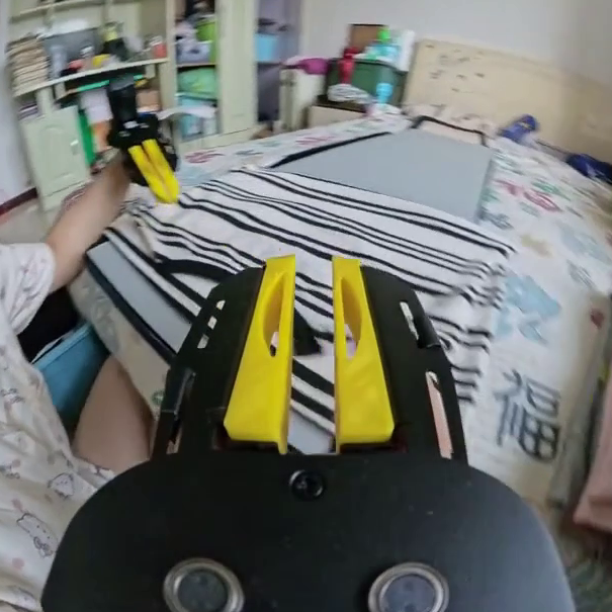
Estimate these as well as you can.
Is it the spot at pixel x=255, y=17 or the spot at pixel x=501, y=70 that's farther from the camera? the spot at pixel x=255, y=17
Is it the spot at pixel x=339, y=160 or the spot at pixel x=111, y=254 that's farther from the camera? the spot at pixel x=339, y=160
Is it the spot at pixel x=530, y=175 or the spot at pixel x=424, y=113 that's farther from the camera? the spot at pixel x=424, y=113
